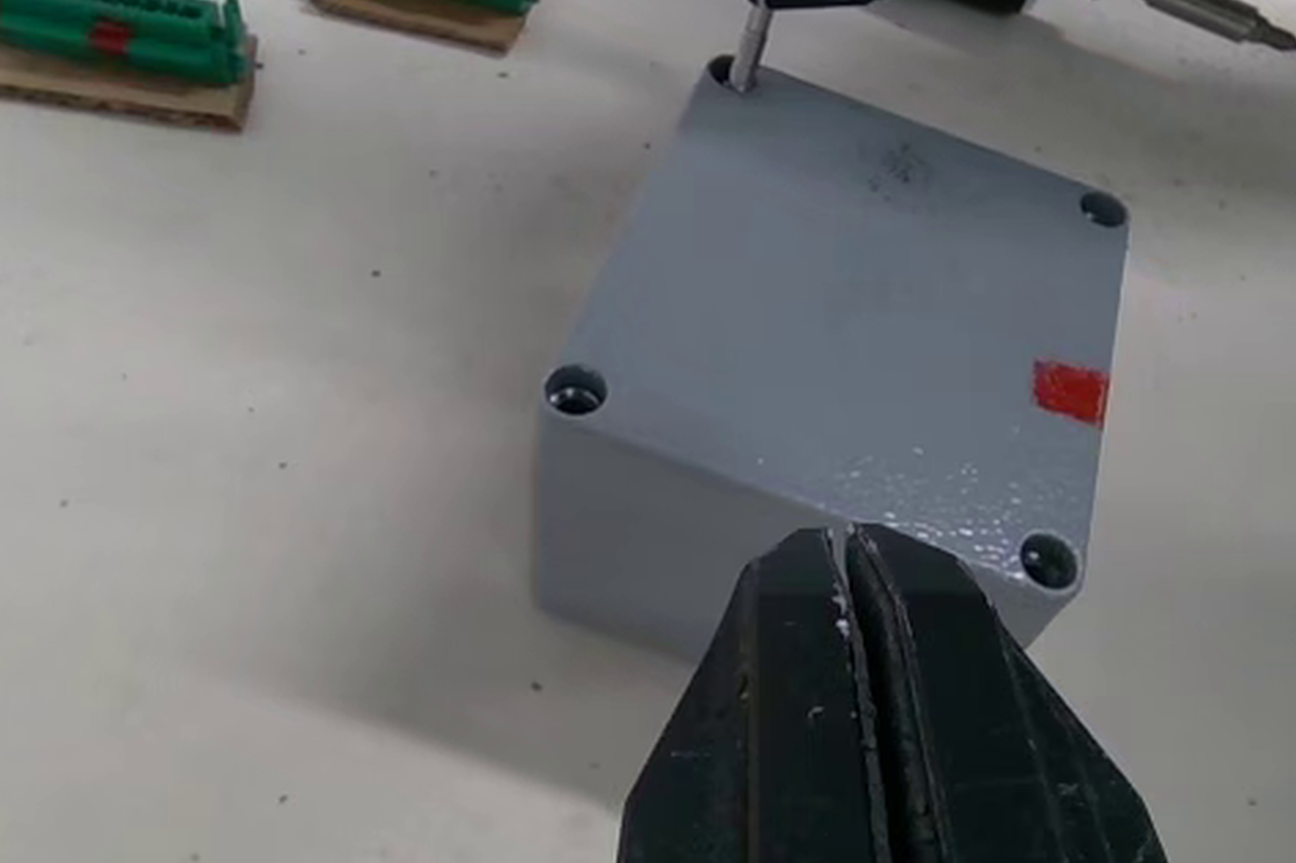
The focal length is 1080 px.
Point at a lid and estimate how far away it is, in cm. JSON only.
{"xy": [875, 341], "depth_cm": 14.3}
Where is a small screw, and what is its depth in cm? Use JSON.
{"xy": [752, 42], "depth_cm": 15.7}
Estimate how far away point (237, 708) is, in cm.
15.2
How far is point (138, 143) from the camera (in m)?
0.201
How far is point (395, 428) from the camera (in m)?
0.180
